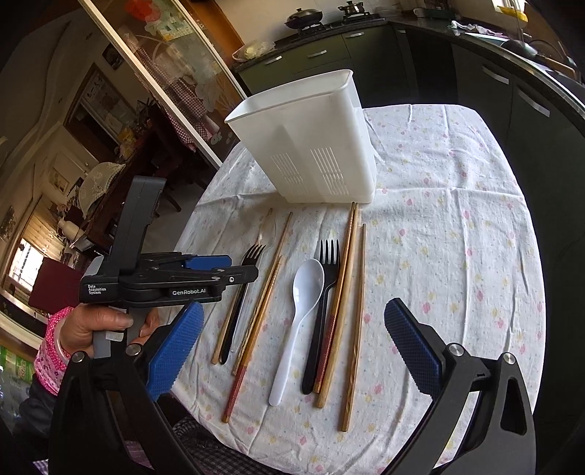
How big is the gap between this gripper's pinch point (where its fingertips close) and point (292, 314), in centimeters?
12.0

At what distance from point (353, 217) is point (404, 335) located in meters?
0.200

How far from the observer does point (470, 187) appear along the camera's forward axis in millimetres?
215

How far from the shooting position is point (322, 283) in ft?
0.767

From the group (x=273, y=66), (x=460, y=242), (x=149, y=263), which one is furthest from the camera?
(x=273, y=66)

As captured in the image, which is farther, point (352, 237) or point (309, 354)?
point (352, 237)

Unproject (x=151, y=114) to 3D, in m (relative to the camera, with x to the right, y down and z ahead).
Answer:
(-1.021, -0.932, 1.229)

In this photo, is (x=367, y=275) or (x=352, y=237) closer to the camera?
(x=367, y=275)

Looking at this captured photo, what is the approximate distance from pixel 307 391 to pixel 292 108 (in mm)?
270

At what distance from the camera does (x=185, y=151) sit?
5.161ft

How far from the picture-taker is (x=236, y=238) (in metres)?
0.347

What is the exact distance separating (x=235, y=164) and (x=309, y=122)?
1.110 ft

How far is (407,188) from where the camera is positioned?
257mm

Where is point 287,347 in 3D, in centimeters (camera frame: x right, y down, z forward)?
(-0.3, 11.2, 22.0)

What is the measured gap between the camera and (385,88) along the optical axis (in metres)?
1.387

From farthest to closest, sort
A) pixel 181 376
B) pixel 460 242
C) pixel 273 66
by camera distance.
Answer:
pixel 273 66, pixel 181 376, pixel 460 242

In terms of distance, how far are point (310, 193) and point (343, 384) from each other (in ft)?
0.760

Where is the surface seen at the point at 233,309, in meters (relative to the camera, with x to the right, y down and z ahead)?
(-0.073, 0.087, 0.274)

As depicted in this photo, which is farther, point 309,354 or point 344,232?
point 344,232

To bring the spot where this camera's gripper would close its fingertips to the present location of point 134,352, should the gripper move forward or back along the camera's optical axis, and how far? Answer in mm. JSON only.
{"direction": "back", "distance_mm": 68}

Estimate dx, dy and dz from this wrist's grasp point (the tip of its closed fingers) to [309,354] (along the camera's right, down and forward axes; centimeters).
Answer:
(1.8, 7.8, 7.7)

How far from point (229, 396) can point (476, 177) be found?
0.418 m

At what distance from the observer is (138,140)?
5.645ft

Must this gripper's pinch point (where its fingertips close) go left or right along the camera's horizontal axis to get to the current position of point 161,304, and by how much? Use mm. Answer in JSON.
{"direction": "left", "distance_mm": 99}

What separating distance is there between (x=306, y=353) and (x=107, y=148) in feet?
14.892

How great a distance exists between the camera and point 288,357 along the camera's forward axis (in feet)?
0.701

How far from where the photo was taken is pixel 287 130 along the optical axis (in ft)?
0.680
